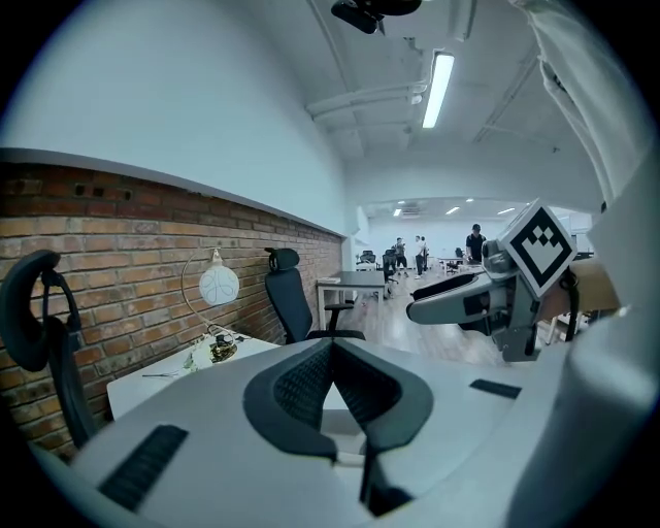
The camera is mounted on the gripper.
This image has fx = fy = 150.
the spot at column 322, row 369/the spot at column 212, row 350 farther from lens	the spot at column 212, row 350
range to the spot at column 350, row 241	3.03 metres
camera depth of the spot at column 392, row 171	2.73 metres
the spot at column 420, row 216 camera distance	4.76 metres
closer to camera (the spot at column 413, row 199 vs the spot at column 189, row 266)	the spot at column 189, row 266
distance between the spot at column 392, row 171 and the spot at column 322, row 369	3.49 metres
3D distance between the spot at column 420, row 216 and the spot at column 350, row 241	3.39 metres
